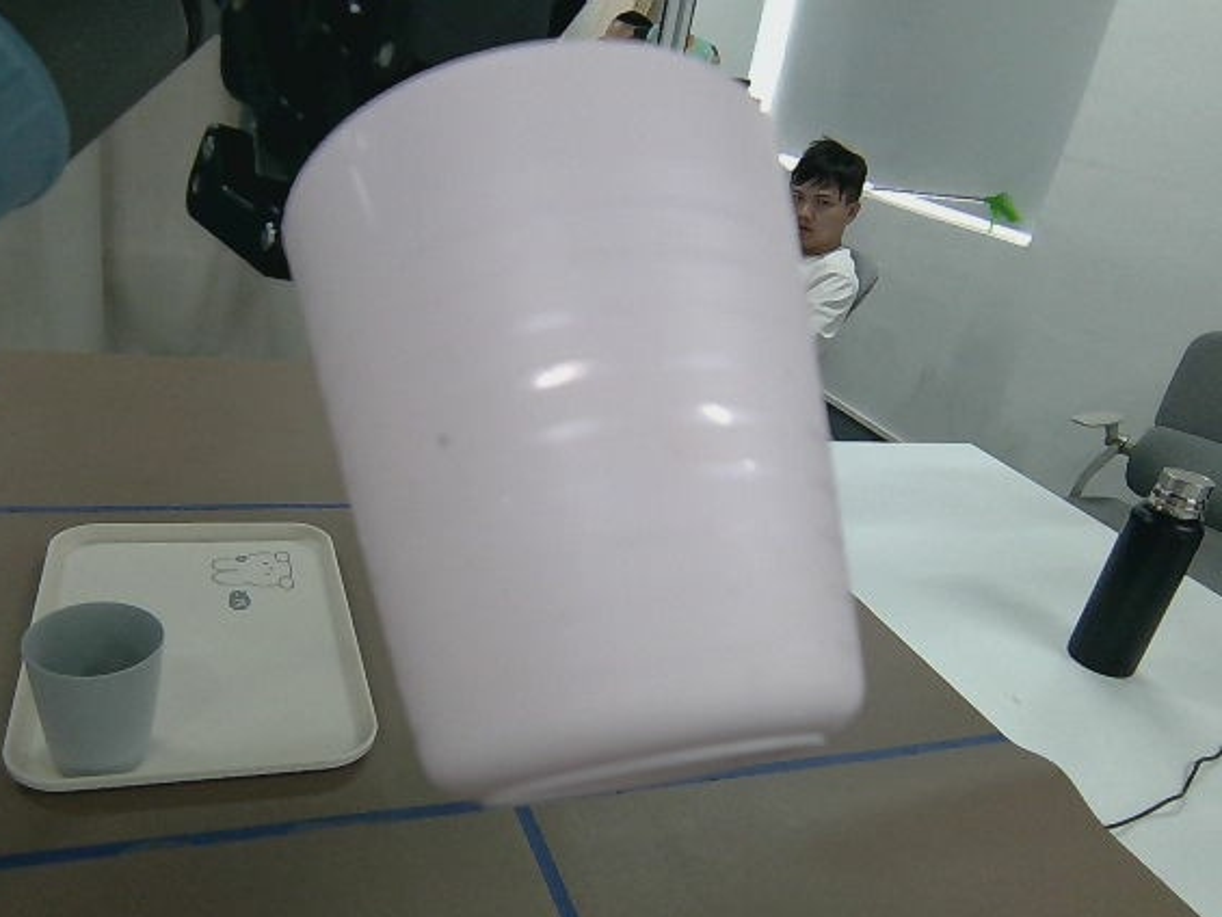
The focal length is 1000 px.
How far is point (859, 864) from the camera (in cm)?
62.6
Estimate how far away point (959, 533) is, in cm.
135.9
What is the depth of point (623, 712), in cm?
14.9
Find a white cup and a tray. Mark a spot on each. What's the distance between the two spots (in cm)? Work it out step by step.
White cup: at (89, 654), depth ≈ 60.7 cm
Tray: at (262, 680), depth ≈ 70.0 cm
Difference in the image plane ≈ 8.6 cm
Depth difference = 70.0 - 60.7 = 9.3 cm
Distance = √(difference in the image plane² + depth difference²) = √(8.6² + 9.3²) = 12.7 cm
